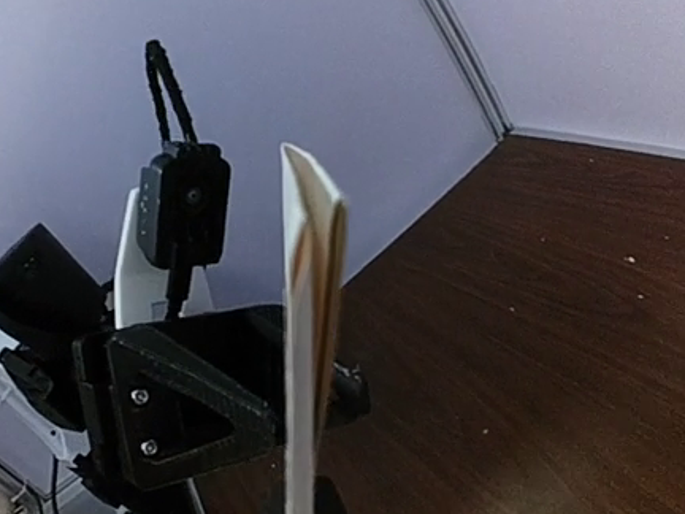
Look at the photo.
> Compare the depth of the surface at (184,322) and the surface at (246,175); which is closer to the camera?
The nearer one is the surface at (184,322).
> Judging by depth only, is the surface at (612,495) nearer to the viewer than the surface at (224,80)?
yes
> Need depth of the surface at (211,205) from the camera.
Approximately 0.231 m.
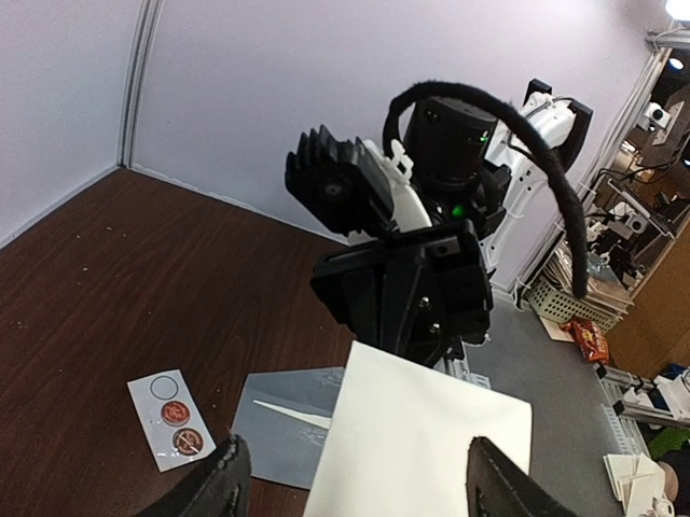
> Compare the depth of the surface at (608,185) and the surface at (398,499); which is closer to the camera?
The nearer one is the surface at (398,499).
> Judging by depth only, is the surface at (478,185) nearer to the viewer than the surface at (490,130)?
no
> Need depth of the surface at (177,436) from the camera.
Approximately 0.322 m.
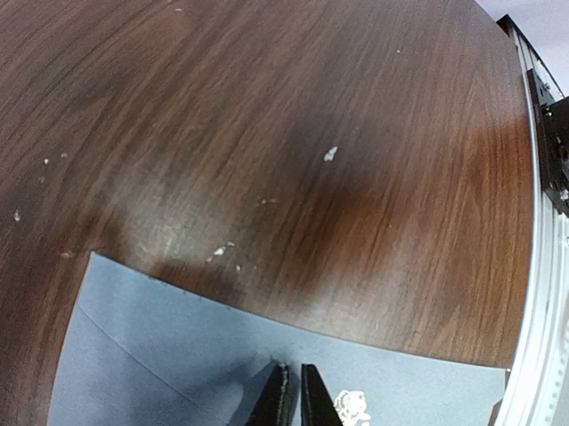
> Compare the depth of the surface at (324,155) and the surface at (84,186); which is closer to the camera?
The nearer one is the surface at (84,186).
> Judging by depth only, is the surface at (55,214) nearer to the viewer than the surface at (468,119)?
yes
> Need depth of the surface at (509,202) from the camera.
Approximately 0.178 m.
